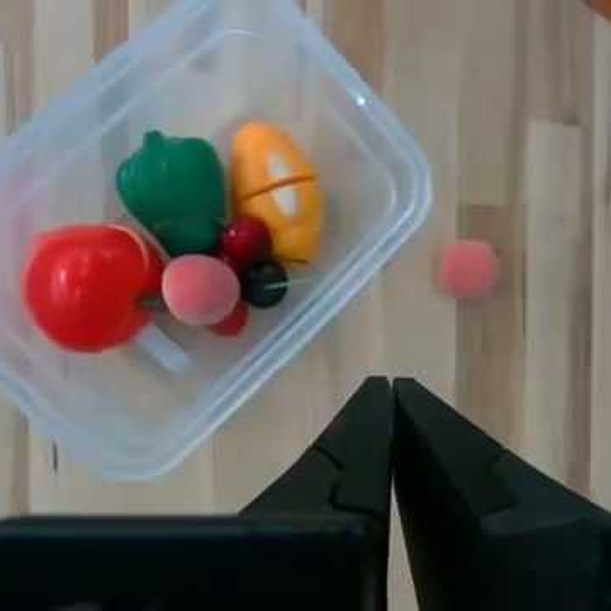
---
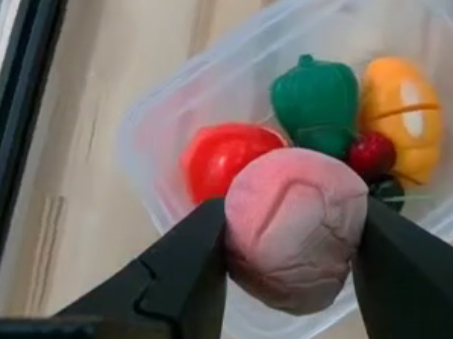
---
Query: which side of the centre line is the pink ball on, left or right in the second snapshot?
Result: right
